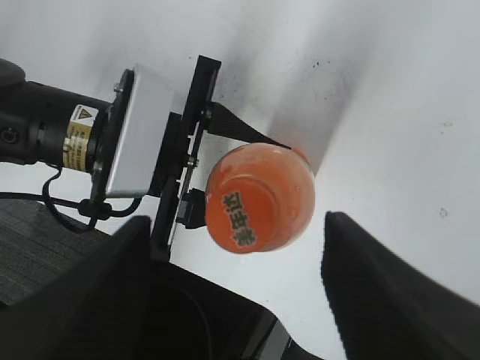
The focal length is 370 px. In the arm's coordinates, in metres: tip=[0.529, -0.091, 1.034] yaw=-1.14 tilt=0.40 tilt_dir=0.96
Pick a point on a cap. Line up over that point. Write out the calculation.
Cap: pixel (244, 210)
Spot straight below the gripper: (249, 226)
Offset right in the picture: about -0.002 m
Offset up in the picture: about 0.007 m
Picture right, in the arm's axes = (cos(yaw), sin(yaw)) = (cos(-1.14), sin(-1.14)) = (0.418, -0.909)
Picture up, in the arm's axes = (-sin(yaw), cos(yaw)) = (0.909, 0.418)
Move = offset right * picture right + offset up * picture up = -0.002 * (0.418, -0.909) + 0.007 * (0.909, 0.418) = (0.006, 0.005) m
New position = tip + move = (0.529, -0.091) + (0.006, 0.005) = (0.535, -0.086) m
Distance to move = sqrt(0.006^2 + 0.005^2) = 0.008 m
Lined up before moving (within 0.02 m)? 0.008 < 0.02, so yes
